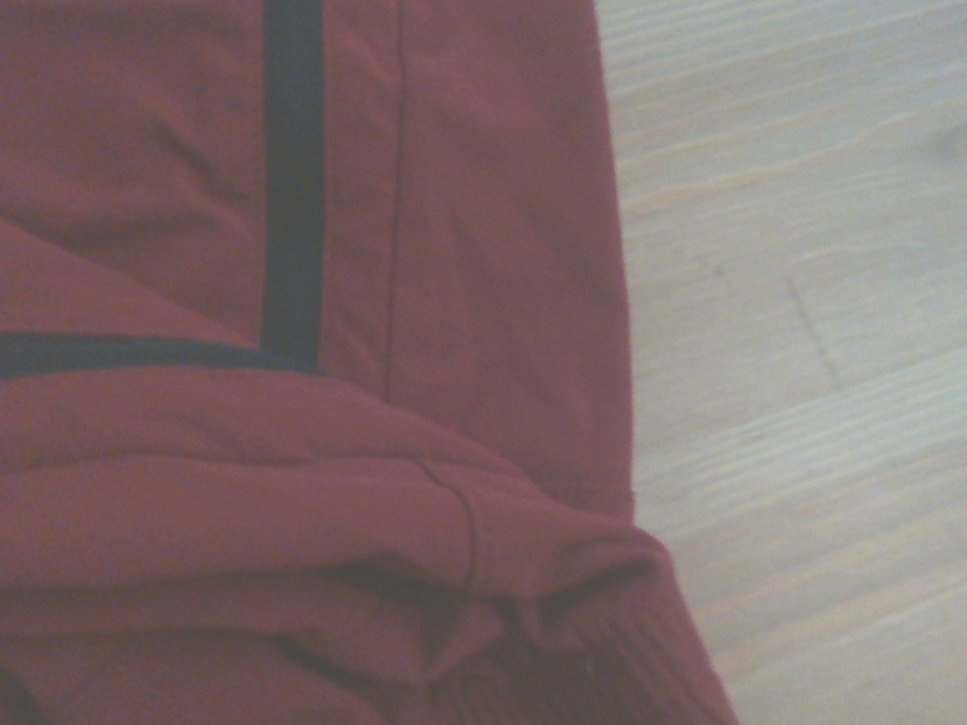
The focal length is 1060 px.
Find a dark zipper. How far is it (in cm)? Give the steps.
Pixel: (307, 119)
Endpoints: (266, 150), (324, 150)
Span in pixels = 324 - 266 = 58 px
True span ≈ 1.1 cm
Depth = focal length * true span / span in pixels = 1060 * 1.1 / 58 = 20.1 cm
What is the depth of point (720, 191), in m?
0.229
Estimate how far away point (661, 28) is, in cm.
23.3
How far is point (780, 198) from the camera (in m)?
0.232
